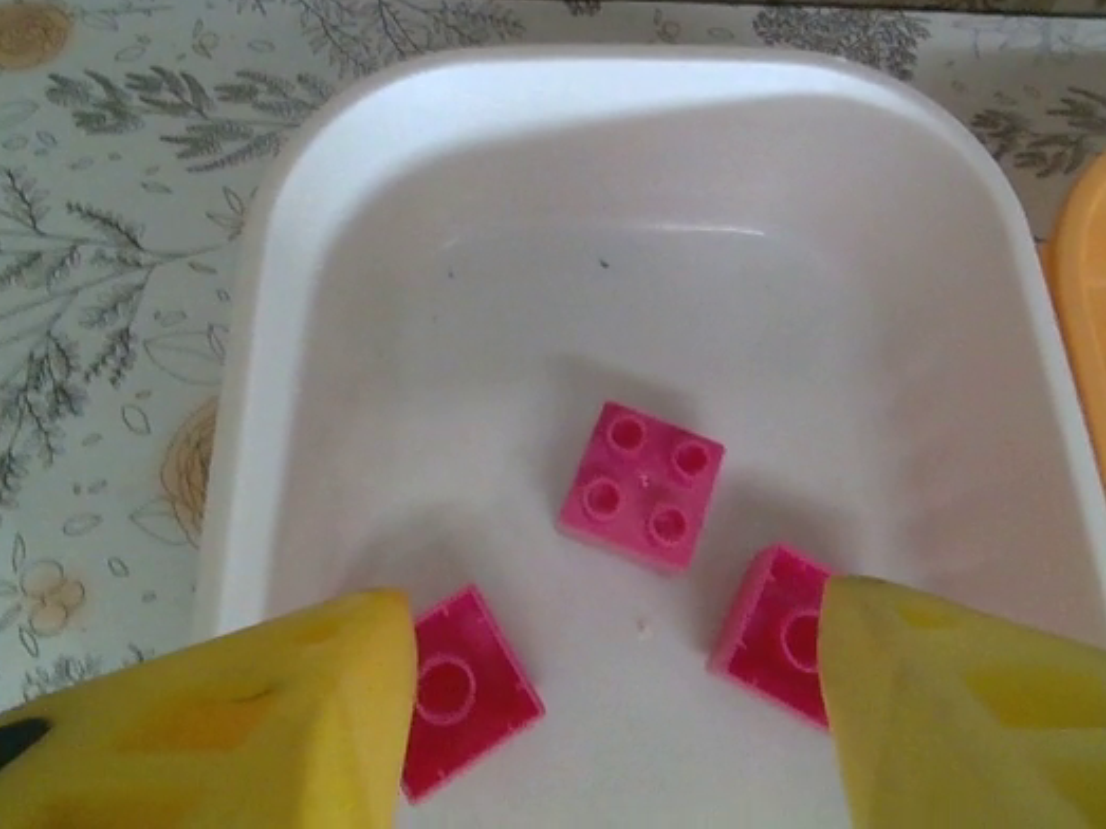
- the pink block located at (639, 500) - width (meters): 0.03
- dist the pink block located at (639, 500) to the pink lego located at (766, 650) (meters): 0.04
